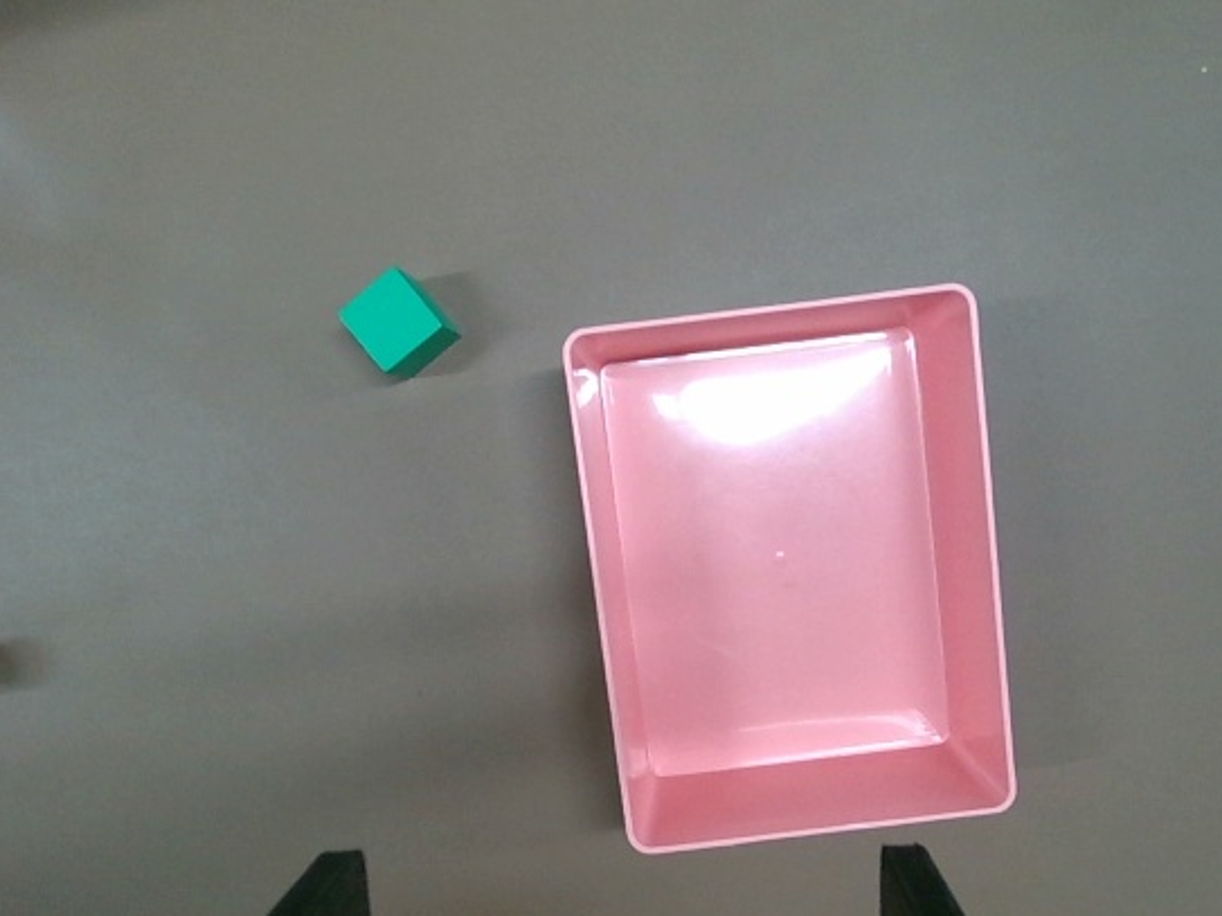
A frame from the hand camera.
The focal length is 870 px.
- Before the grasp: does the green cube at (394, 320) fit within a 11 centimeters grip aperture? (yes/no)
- Yes
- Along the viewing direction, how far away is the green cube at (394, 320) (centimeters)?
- It's about 55.3 centimeters away.
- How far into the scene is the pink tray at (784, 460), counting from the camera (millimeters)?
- The pink tray at (784, 460) sits about 607 millimeters away.
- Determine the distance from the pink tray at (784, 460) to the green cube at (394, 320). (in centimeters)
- Around 27.3 centimeters.
